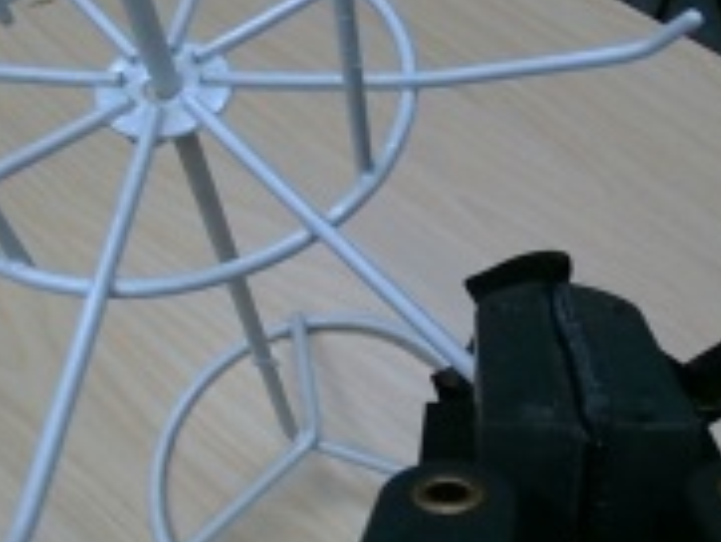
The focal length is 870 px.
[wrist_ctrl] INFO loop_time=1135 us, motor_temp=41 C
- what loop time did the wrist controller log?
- The logged loop time was 1135 us.
- Please report the distance between the lens and the rack at column 157, row 73.
- around 18.0cm
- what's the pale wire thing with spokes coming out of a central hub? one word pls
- Rack
- Say how far point column 611, row 500 is from the rack at column 157, row 73.
- around 13.5cm
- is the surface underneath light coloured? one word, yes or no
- Yes
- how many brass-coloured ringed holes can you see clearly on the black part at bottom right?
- Just one
